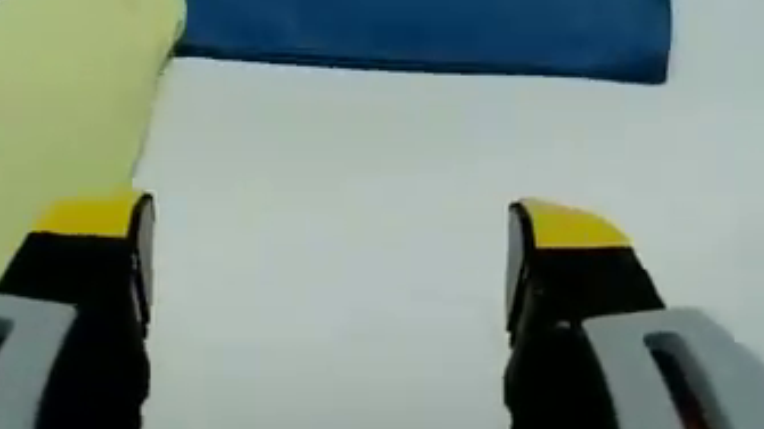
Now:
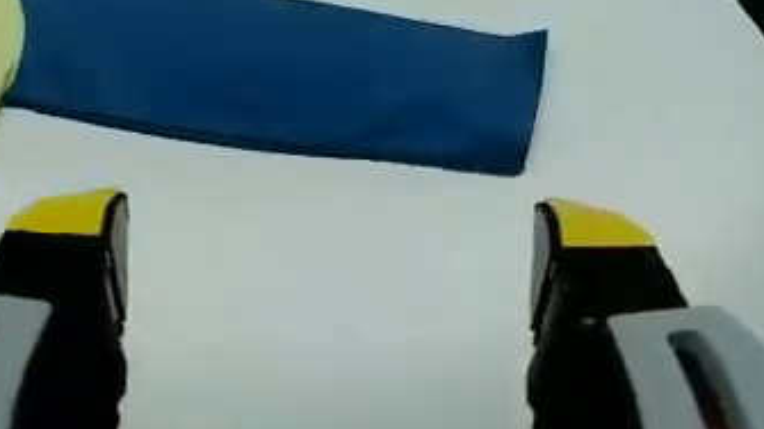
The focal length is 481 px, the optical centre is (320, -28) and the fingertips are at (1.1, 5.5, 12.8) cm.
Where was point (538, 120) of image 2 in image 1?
[673, 42]
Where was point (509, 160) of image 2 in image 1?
[653, 71]
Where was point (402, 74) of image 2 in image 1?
[549, 8]
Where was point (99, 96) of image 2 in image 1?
[276, 40]
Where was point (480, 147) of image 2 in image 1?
[626, 61]
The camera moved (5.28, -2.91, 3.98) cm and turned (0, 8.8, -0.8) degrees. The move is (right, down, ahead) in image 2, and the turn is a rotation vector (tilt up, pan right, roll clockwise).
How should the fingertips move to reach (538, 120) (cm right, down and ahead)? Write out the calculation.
In image 1: (673, 42)
Lens distortion: large, but it has little effect on this depth
With the camera's turn undone = (673, 42) rotated by (0, -8.8, 0.8) degrees = (569, 40)
Shift in y = 40 - 120 = -80 px
Pixels from centre = 40 - (-28) = 68 px
Depth = (focal length × move down - pixels from centre × move ahead) / shift = (481 × (-2.91) - 68 × 3.98) / (-80) = (-1399.71 - 270.64) / (-80) = -1670.35 / (-80) = 20.9 cm
Right of the camera ≈ 10.6 cm
Down from the camera ≈ 7.2 cm
Offset = (right, down, depth) - fingertips = (10.6, 7.2, 20.9) - (1.1, 5.5, 12.8) = (9.5, 1.7, 8.1) cm
If I closed now, would that point be between the fingertips? no
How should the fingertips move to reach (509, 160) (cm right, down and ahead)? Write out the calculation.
In image 1: (653, 71)
Lens distortion: large, but it has little effect on this depth
With the camera's turn undone = (653, 71) rotated by (0, -8.8, 0.8) degrees = (552, 66)
Shift in y = 66 - 160 = -94 px
Pixels from centre = 66 - (-28) = 94 px
Depth = (focal length × move down - pixels from centre × move ahead) / shift = (481 × (-2.91) - 94 × 3.98) / (-94) = (-1399.71 - 374.12) / (-94) = -1773.83 / (-94) = 18.9 cm
Right of the camera ≈ 8.3 cm
Down from the camera ≈ 8.3 cm
Offset = (right, down, depth) - fingertips = (8.3, 8.3, 18.9) - (1.1, 5.5, 12.8) = (7.2, 2.8, 6.1) cm
If I closed now, would that point be between the fingertips? no
